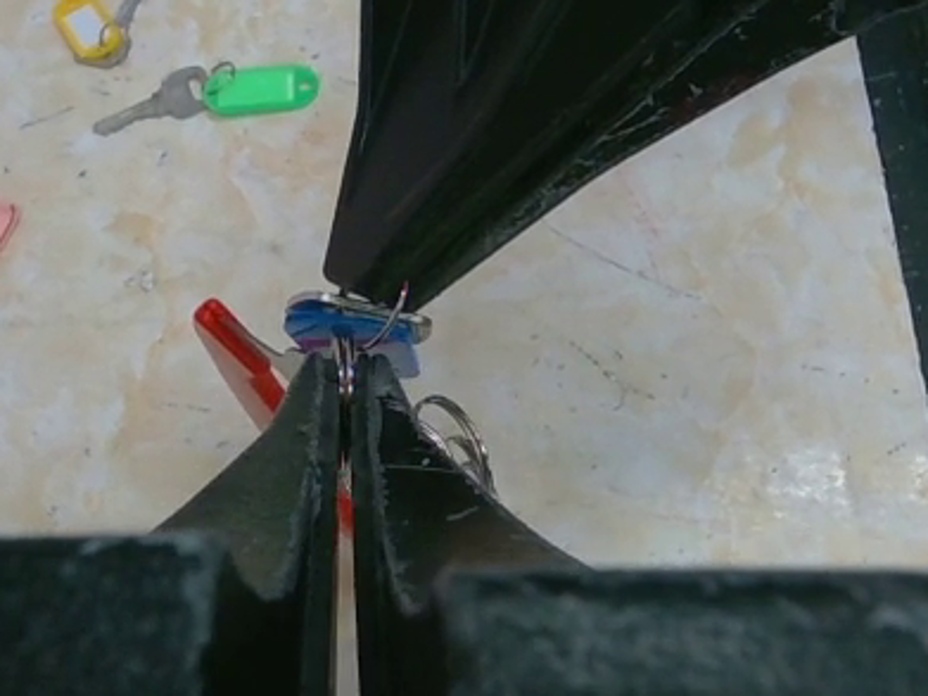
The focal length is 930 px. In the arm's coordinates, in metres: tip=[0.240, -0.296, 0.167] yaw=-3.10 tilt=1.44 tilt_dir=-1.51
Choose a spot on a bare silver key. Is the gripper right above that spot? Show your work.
Bare silver key: at (176, 100)
Going straight down, the gripper lands at: (350, 381)
Offset right in the image ≈ -0.106 m
Offset up in the image ≈ 0.205 m
Image right, in the arm's axes = (cos(yaw), sin(yaw)) = (cos(-3.10), sin(-3.10)) = (-0.999, -0.042)
Image up, in the arm's axes = (-sin(yaw), cos(yaw)) = (0.042, -0.999)
Move = offset right · image right + offset up · image up = -0.106 · (-0.999, -0.042) + 0.205 · (0.042, -0.999) = (0.115, -0.200) m
Target = tip + move = (0.240, -0.296) + (0.115, -0.200) = (0.355, -0.496) m
Distance to move = √(0.115² + (-0.200)²) = 0.231 m
Lined up (within 0.02 m)? 0.231 ≥ 0.02, so no
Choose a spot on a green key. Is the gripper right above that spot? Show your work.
Green key: at (271, 89)
Going straight down, the gripper lands at: (350, 381)
Offset right in the image ≈ -0.064 m
Offset up in the image ≈ 0.203 m
Image right, in the arm's axes = (cos(yaw), sin(yaw)) = (cos(-3.10), sin(-3.10)) = (-0.999, -0.042)
Image up, in the arm's axes = (-sin(yaw), cos(yaw)) = (0.042, -0.999)
Move = offset right · image right + offset up · image up = -0.064 · (-0.999, -0.042) + 0.203 · (0.042, -0.999) = (0.072, -0.200) m
Target = tip + move = (0.240, -0.296) + (0.072, -0.200) = (0.312, -0.496) m
Distance to move = √(0.072² + (-0.200)²) = 0.213 m
Lined up (within 0.02 m)? 0.213 ≥ 0.02, so no
